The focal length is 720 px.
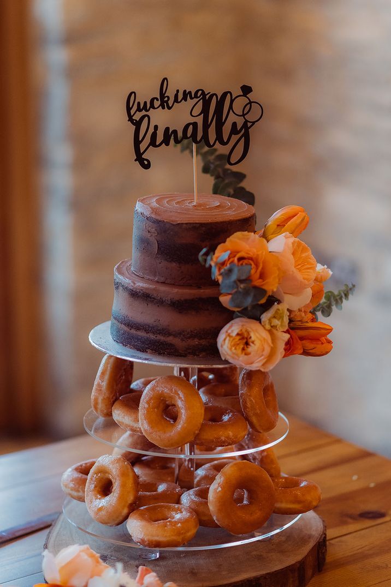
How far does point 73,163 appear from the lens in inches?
86.3

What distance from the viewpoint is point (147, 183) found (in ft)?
7.66

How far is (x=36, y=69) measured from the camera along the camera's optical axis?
2174mm

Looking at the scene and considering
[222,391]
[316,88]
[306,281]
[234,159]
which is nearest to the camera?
[306,281]

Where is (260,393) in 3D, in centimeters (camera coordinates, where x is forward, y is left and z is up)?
(114, -10, -16)

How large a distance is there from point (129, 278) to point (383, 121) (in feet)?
3.66

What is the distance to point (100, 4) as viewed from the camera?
213 centimetres

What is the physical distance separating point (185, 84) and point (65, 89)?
419 mm

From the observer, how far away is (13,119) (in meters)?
2.24

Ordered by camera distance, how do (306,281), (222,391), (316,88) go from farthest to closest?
1. (316,88)
2. (222,391)
3. (306,281)

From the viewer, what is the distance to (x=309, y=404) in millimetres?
2334

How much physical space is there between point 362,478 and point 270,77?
4.42 ft

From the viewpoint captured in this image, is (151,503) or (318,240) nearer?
(151,503)

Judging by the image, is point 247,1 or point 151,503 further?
point 247,1

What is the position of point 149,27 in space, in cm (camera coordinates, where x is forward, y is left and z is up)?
(222, 14, 82)

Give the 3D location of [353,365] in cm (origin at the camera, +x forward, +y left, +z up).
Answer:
(214, -47, -21)

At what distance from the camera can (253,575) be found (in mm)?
1105

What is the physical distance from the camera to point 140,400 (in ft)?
3.75

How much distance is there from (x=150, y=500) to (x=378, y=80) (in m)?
1.33

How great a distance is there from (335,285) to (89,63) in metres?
0.99

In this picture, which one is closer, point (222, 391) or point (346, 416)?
point (222, 391)

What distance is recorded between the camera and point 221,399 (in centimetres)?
122

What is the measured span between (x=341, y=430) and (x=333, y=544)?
96cm
